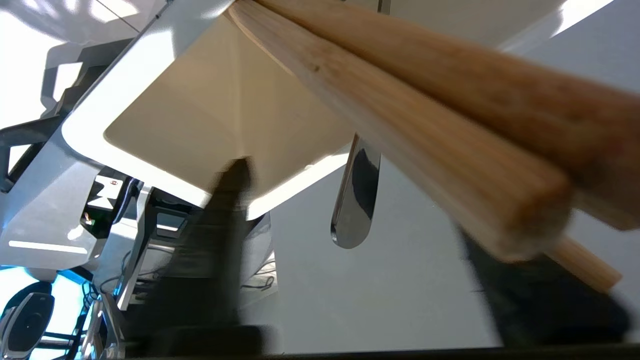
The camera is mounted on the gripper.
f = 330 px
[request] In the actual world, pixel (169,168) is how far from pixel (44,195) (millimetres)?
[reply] 617 millimetres
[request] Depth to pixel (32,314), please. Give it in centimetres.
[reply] 30.7 centimetres
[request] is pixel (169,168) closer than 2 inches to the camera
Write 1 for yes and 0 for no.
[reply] 0
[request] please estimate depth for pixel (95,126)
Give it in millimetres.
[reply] 99 millimetres
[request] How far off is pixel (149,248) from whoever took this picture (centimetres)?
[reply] 68.3 centimetres
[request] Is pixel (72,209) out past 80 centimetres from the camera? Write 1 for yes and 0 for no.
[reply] 0
